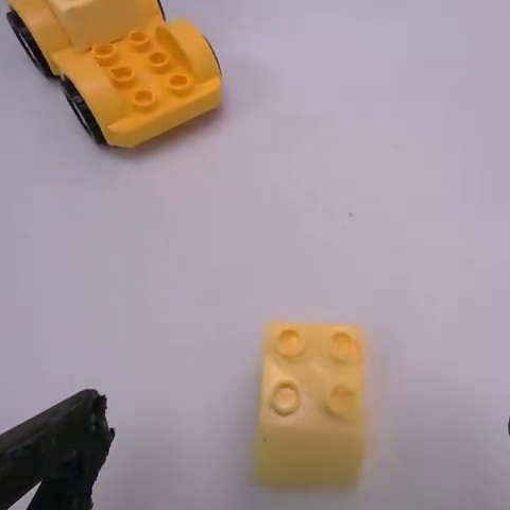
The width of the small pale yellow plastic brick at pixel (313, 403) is 1.2 in.
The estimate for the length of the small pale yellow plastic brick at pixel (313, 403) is 2.0 in.
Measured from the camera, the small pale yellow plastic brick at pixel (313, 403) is 4.8 in away.
